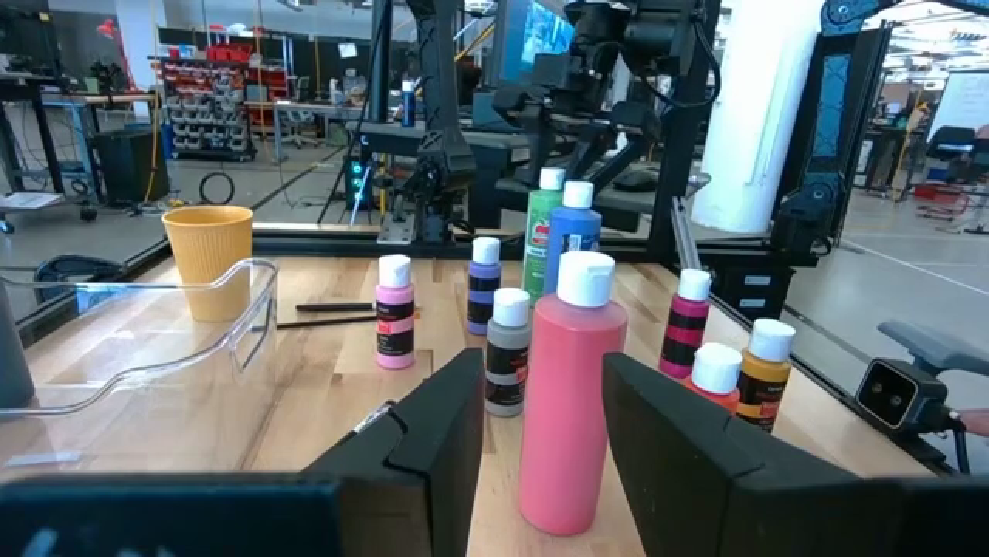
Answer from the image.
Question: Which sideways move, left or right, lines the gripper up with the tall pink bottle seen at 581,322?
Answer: Right.

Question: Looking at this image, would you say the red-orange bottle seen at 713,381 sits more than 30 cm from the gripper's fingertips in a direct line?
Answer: No.

